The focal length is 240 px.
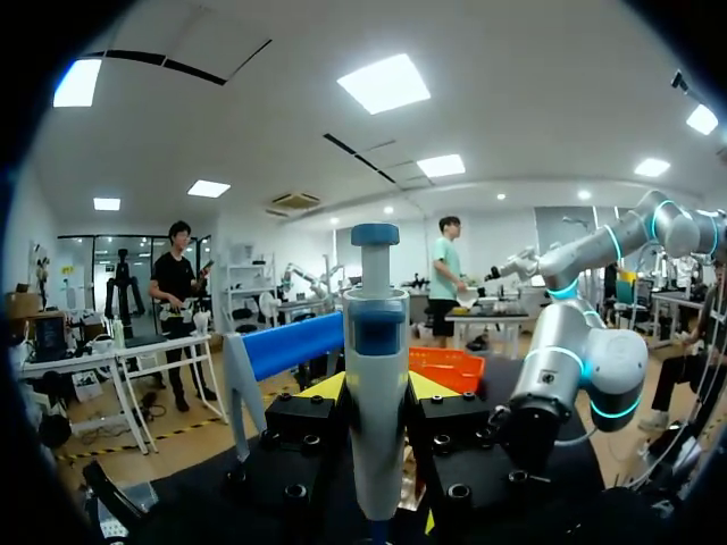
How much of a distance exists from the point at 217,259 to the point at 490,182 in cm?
521.0

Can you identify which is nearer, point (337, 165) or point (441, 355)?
point (441, 355)

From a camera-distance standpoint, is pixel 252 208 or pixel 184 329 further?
pixel 252 208

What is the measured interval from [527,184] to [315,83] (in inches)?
140.19

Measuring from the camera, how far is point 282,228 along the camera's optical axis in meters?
5.325

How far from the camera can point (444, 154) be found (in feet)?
8.953

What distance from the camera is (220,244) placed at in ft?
13.373

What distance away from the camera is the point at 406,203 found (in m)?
4.494

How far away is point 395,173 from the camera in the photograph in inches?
130.81

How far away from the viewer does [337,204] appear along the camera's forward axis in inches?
180.56

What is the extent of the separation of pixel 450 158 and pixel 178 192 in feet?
13.557

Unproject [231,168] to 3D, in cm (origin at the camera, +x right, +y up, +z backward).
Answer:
(-191.0, 154.0, -251.7)

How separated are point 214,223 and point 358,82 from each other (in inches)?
168.83

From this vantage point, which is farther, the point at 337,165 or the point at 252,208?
the point at 252,208

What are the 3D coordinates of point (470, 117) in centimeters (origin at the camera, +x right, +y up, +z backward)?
(96.4, 168.6, -186.5)

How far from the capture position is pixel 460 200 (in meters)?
4.314

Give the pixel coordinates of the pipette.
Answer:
(376, 375)

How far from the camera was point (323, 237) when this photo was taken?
6.409 m
